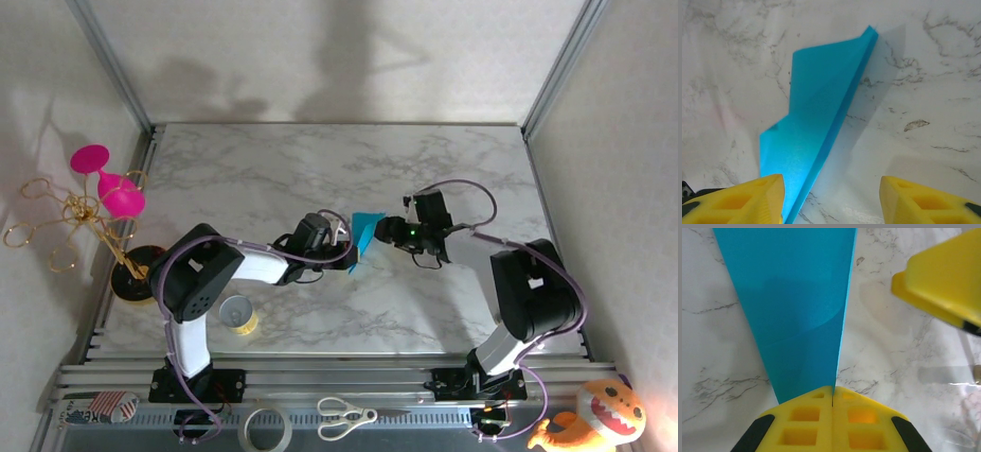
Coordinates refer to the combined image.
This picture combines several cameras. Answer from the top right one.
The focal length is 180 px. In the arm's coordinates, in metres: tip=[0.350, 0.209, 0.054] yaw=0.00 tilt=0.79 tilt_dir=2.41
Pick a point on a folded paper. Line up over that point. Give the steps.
Folded paper: pixel (817, 126)
Spot straight below the gripper: (869, 169)
Error right in the picture: about -0.045 m
Error up in the picture: about 0.029 m
Picture right, in the arm's axes = (cos(yaw), sin(yaw)) = (cos(0.00), sin(0.00)) = (1.000, 0.000)
Picture up, in the arm's axes = (-sin(yaw), cos(yaw)) = (0.000, 1.000)
Move = error right * picture right + error up * picture up = -0.045 * (1.000, 0.000) + 0.029 * (0.000, 1.000) = (-0.045, 0.029) m
Target = tip + move = (0.350, 0.209) + (-0.045, 0.029) = (0.305, 0.238) m
Length of the move = sqrt((-0.045)^2 + 0.029^2) = 0.054 m
Lined up to begin with (within 0.02 m)? 0.054 >= 0.02, so no
